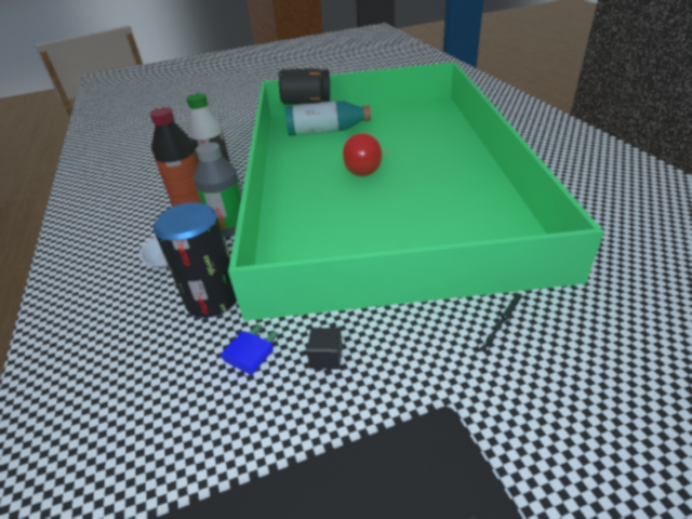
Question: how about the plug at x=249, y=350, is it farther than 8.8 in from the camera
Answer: yes

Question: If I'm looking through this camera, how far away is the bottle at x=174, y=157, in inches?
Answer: 25.7

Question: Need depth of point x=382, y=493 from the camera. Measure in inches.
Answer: 14.3

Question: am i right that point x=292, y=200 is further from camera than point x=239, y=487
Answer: yes

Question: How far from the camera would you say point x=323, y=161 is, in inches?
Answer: 32.1

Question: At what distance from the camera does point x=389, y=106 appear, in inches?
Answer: 38.8

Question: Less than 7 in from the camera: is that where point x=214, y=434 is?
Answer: no

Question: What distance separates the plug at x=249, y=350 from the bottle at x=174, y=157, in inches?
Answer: 12.8

